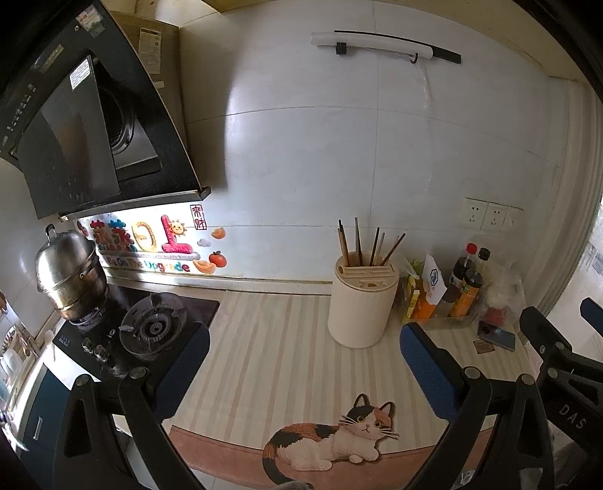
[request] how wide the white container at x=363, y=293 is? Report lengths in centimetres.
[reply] 13.1
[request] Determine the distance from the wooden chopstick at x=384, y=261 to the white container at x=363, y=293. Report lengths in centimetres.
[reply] 11.0
